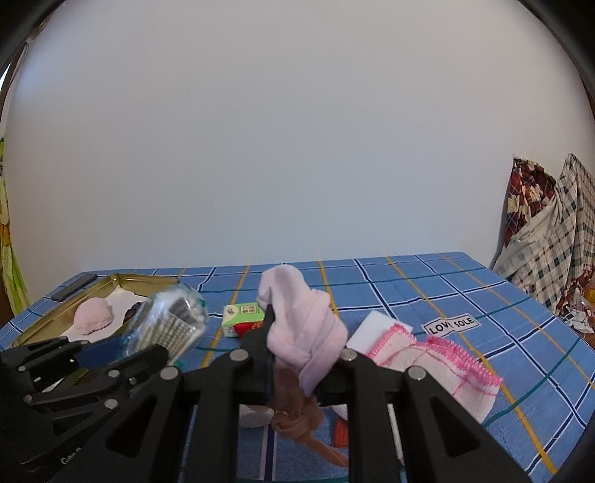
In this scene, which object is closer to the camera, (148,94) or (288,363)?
(288,363)

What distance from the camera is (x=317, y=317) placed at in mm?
81

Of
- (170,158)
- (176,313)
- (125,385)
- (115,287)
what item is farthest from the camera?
(170,158)

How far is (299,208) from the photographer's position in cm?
43.7

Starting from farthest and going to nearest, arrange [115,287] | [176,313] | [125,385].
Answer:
[115,287], [176,313], [125,385]

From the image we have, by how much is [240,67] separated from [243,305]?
1.472 feet

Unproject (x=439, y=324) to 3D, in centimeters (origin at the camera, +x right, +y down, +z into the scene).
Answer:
(19.1, 9.1, 23.1)

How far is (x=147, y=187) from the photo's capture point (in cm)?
41.7

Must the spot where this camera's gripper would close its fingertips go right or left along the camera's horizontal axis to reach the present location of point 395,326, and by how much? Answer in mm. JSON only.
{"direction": "right", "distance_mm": 97}

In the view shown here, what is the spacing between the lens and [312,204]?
43.4 cm

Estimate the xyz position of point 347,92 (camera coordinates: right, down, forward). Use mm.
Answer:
(114, -320, 354)

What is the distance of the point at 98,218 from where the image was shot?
437mm

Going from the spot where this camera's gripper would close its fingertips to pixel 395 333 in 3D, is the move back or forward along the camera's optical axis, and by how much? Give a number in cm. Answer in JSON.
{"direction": "forward", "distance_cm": 4.8}

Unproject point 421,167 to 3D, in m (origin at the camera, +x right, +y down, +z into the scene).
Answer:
(0.287, -0.187, 0.403)

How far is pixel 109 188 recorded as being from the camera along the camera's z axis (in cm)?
41.2

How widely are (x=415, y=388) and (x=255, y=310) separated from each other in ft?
0.74

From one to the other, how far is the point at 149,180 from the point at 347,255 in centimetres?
46.9

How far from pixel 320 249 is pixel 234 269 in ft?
0.59

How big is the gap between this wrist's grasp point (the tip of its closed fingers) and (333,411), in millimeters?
98

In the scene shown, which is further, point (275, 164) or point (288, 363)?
point (275, 164)

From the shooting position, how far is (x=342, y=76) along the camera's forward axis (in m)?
0.34

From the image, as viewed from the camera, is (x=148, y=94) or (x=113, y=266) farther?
(x=113, y=266)

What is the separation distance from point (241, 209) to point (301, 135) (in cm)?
18.7

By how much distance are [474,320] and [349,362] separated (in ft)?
0.91

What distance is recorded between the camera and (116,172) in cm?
40.0

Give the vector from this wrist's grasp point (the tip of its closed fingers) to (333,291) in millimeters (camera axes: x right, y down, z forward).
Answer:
(68, 22, 216)

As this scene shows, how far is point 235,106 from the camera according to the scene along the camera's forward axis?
365 millimetres
